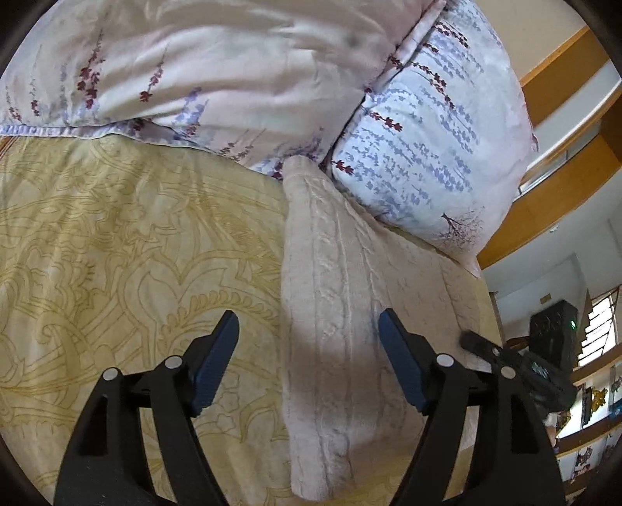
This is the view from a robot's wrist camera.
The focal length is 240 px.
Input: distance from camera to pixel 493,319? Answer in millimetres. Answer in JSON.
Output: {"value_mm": 467}
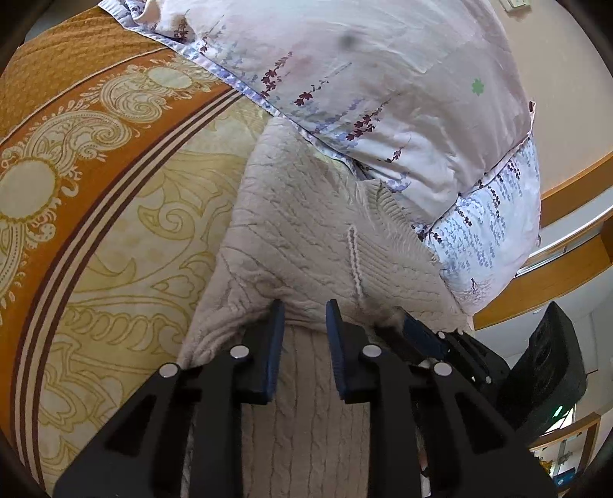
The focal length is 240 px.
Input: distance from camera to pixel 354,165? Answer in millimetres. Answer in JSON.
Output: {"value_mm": 277}
